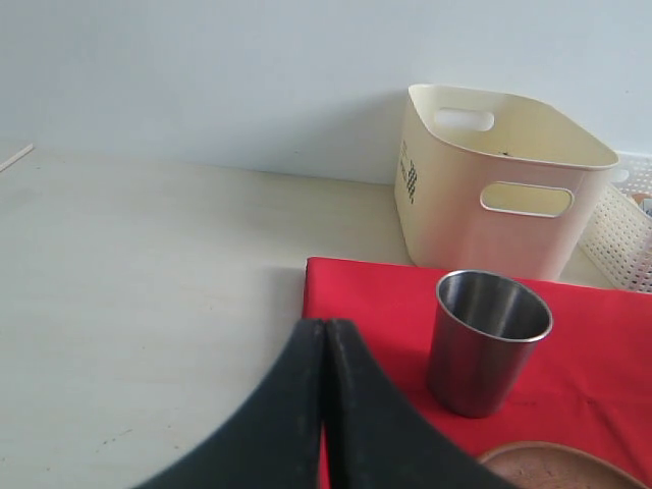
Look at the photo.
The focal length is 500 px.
What is the distance between the camera and the steel cup located at column 489, row 342? Measure in inches. Approximately 12.0 inches.
Camera-to-point at column 468, row 234 range? Measure in inches. Around 18.5 inches.
Find the depth of the point at column 282, row 140. Measure in inches. Depth: 26.1 inches.
